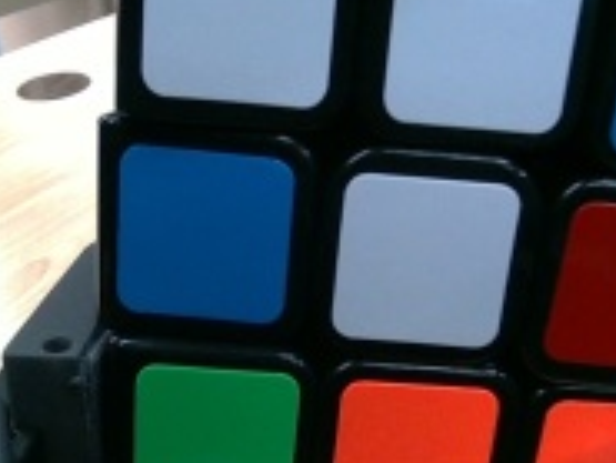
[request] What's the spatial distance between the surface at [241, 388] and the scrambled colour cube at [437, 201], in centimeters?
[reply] 2.8
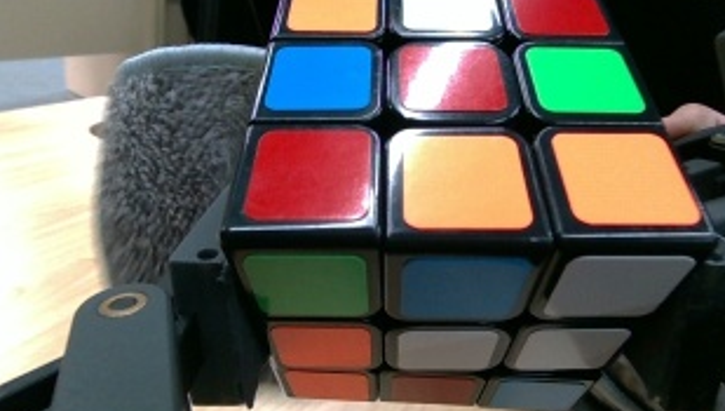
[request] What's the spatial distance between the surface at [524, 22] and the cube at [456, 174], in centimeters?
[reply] 3.9
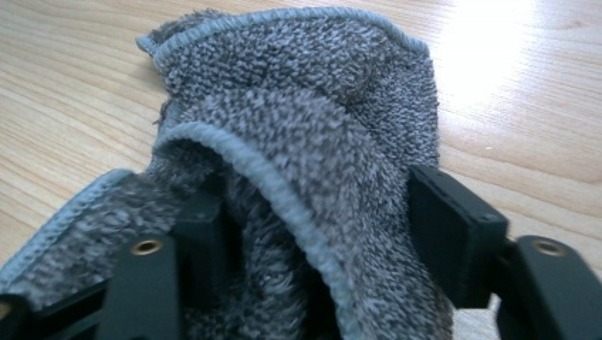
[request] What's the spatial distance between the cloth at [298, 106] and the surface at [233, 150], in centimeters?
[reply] 1.9
